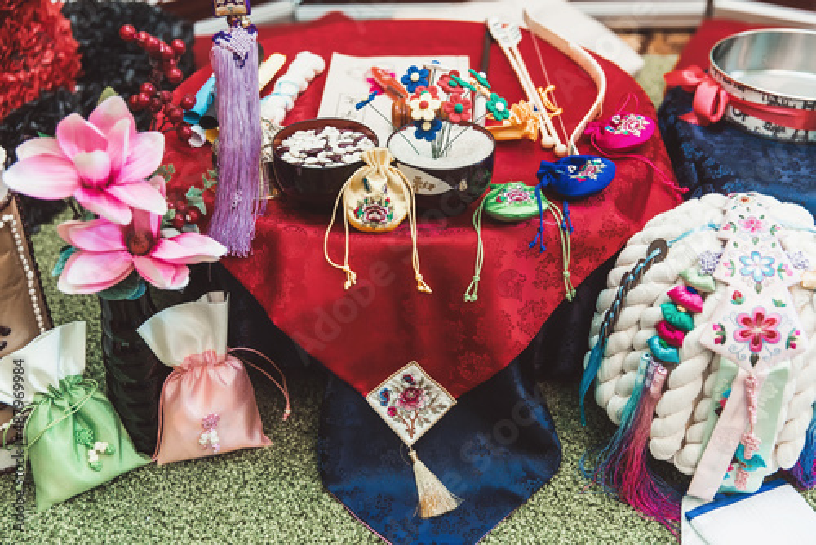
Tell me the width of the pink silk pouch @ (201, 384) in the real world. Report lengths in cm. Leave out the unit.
8.8
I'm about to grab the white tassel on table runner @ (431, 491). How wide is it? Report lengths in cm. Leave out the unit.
3.4
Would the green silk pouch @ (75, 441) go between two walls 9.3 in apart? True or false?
true
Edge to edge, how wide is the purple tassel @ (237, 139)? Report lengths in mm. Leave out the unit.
38
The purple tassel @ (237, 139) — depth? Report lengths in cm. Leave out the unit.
109.2
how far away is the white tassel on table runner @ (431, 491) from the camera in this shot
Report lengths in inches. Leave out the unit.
46.0
